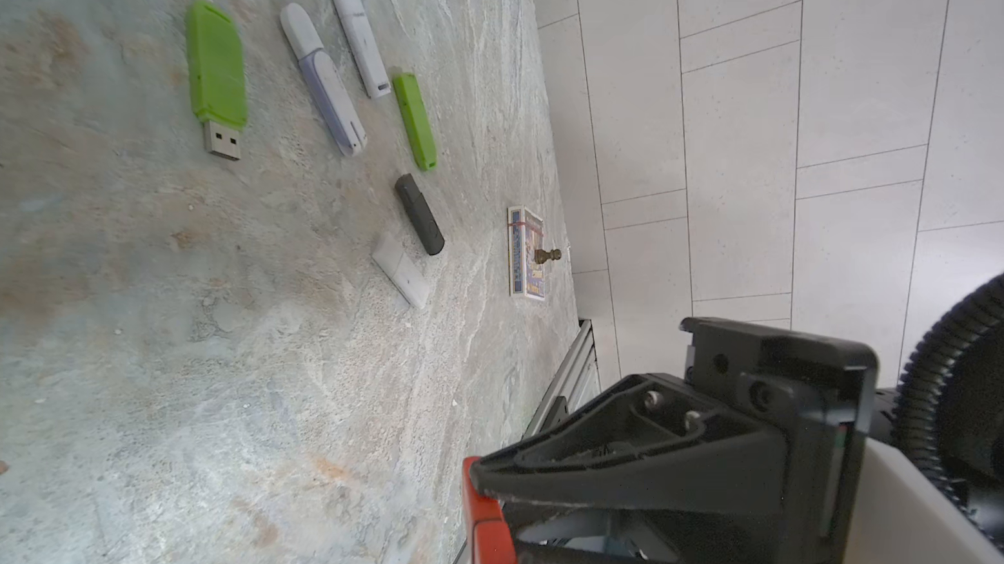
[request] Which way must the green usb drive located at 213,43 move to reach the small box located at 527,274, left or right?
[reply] right
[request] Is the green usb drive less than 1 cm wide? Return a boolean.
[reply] false
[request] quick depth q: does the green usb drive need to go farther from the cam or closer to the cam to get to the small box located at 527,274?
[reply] farther
